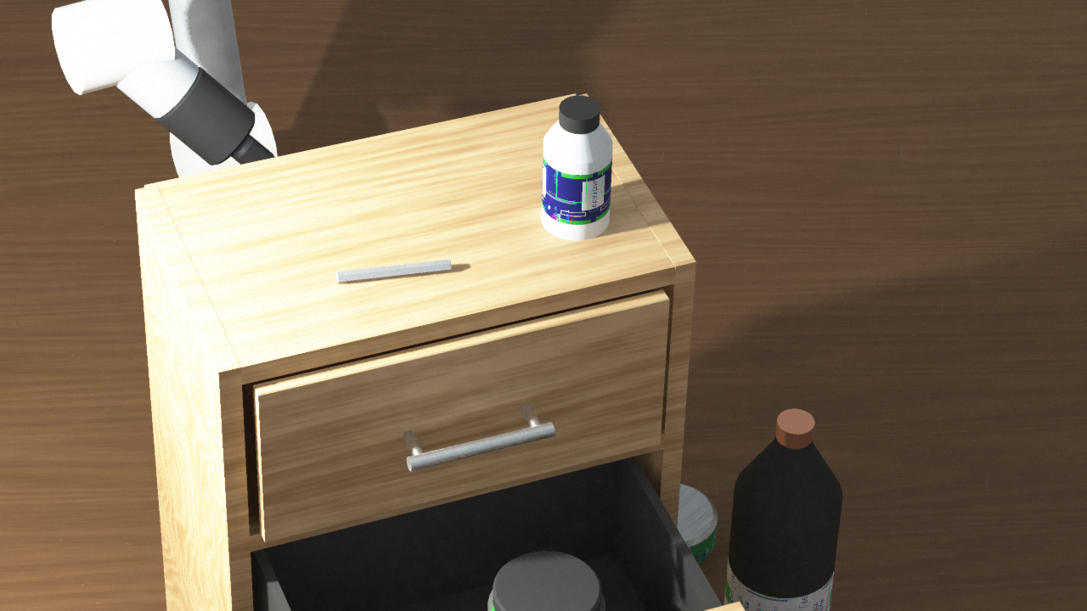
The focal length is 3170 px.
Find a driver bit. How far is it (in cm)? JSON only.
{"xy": [393, 271], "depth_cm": 231.4}
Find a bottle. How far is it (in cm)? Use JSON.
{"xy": [785, 524], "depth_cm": 253.7}
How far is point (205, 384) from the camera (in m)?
2.291
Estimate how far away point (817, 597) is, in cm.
260.3
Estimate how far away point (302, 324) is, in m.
2.278
